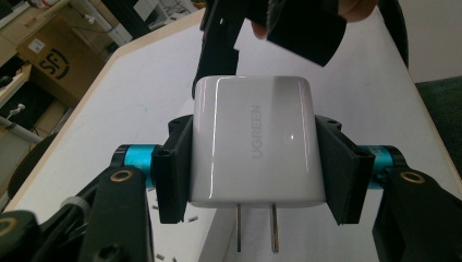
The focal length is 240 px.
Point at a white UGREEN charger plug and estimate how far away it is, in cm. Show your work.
Position in the image: (255, 166)
Opposite edges: (193, 149), (317, 149)
Apparent size = 317 - 193 = 124 px
True size ~ 4.2 cm
Distance = focal length * true size / apparent size = 240 * 4.2 / 124 = 8.1 cm
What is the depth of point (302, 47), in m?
0.088
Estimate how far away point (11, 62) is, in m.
2.039
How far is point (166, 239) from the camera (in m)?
0.166
